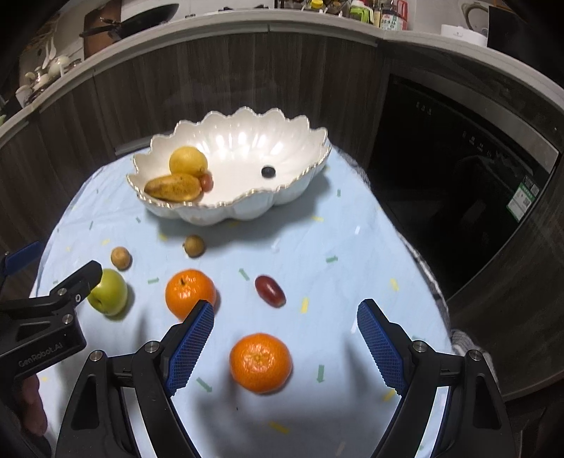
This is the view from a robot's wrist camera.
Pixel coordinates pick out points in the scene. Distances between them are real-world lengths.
Tell me the distance between the spot at (215, 123) and the spot at (232, 297).

32.4 centimetres.

Tell me the distance between the spot at (297, 420) and the spot at (260, 187).

27.5 centimetres.

Tell me the distance between the spot at (317, 322) and the spot at (394, 83).

73.6 centimetres.

How far away from the viewer does the spot at (394, 83) sit?

49.3 centimetres.

